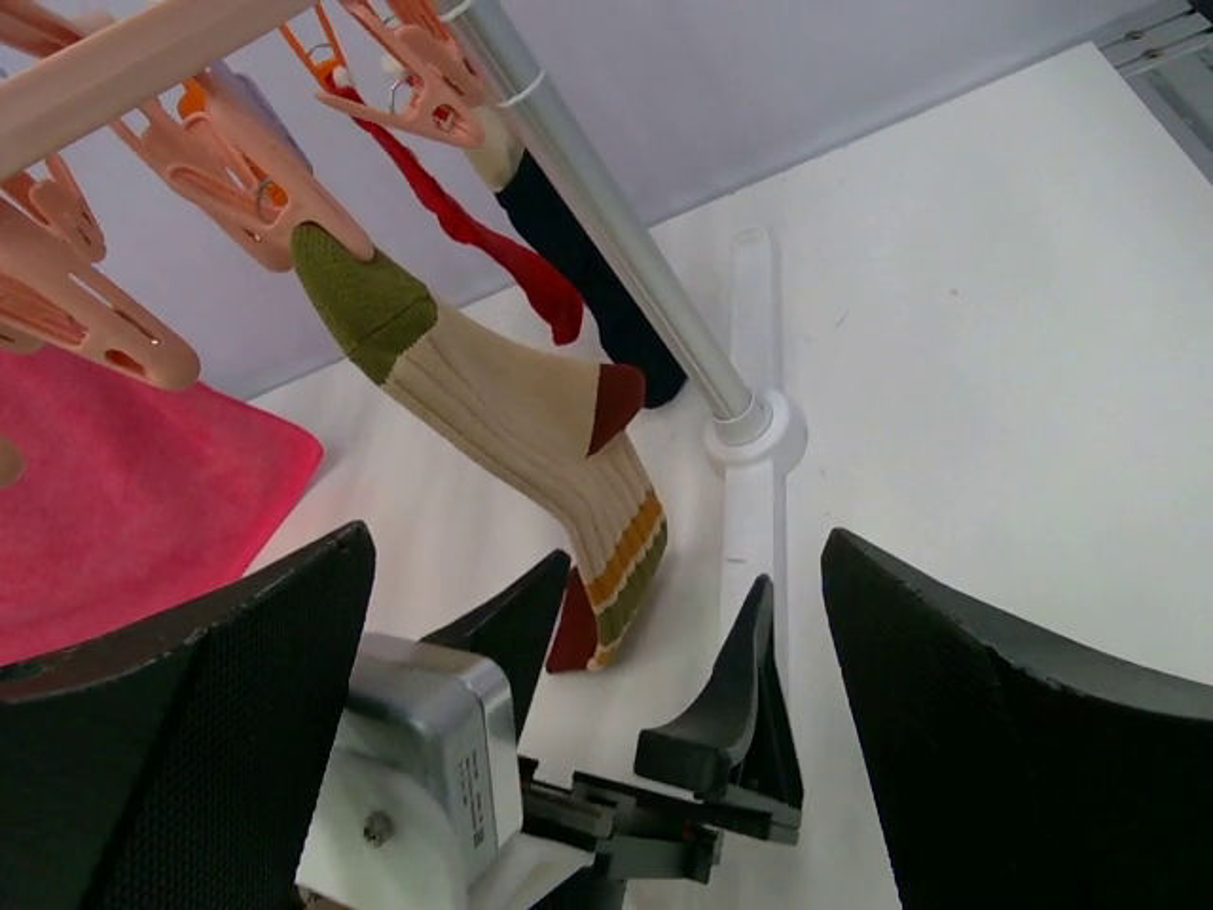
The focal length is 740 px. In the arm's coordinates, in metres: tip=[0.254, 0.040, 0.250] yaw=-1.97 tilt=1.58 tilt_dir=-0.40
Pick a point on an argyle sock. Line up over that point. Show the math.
Argyle sock: at (541, 418)
Where the gripper would land: (750, 695)
Gap right in the picture ≈ -0.071 m
Gap up in the picture ≈ 0.126 m
Picture right, in the arm's axes = (cos(yaw), sin(yaw)) = (cos(-1.97), sin(-1.97)) = (-0.389, -0.921)
Picture up, in the arm's axes = (-sin(yaw), cos(yaw)) = (0.921, -0.389)
Move = gap right × picture right + gap up × picture up = -0.071 × (-0.389, -0.921) + 0.126 × (0.921, -0.389) = (0.144, 0.016) m
Goal = tip + move = (0.254, 0.040) + (0.144, 0.016) = (0.398, 0.056) m
Length of the move = √(0.144² + 0.016²) = 0.145 m
Lined up before the move (within 0.02 m)? 0.145 ≥ 0.02, so no
